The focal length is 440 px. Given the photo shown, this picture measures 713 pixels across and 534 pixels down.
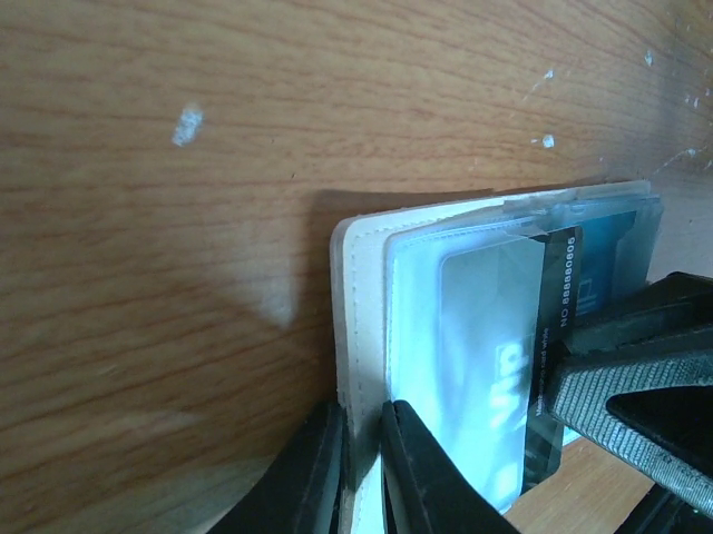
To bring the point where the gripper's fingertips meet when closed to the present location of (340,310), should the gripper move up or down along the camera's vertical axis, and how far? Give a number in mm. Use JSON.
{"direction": "up", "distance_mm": 26}

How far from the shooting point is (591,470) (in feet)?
0.759

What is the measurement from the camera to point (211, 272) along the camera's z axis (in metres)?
0.071

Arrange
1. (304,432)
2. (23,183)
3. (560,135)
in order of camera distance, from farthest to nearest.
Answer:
(560,135), (304,432), (23,183)

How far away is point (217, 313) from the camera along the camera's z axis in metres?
0.074

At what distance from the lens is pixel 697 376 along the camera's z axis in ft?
0.368

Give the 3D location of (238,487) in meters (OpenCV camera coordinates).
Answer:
(-0.023, 0.044, 0.086)

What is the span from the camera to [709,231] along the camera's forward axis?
26.4 centimetres

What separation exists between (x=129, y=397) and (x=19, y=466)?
0.052ft

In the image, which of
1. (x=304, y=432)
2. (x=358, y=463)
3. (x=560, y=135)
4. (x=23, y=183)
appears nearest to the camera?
(x=23, y=183)

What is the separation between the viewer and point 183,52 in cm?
6.1

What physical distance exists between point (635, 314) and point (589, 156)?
0.054 metres

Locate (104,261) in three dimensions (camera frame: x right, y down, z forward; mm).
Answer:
(-35, -1, 61)

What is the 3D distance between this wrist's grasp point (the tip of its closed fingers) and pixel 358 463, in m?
0.009

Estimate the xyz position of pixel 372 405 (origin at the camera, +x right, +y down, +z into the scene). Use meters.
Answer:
(0.004, 0.030, 0.095)

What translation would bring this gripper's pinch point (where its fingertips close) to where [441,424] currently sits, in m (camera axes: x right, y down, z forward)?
(0.021, 0.005, 0.016)

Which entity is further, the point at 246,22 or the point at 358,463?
the point at 358,463

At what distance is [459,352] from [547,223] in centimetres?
4.6

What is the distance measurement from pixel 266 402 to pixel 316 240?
0.033m

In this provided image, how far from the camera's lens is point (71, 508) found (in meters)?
0.067

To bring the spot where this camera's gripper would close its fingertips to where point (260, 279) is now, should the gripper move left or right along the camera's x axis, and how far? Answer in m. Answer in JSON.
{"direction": "left", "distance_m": 0.018}

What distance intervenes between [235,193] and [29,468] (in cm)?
5.0

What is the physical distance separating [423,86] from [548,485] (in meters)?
0.189

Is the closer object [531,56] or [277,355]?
[277,355]

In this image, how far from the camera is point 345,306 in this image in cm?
8.7

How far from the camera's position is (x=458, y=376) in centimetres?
11.2
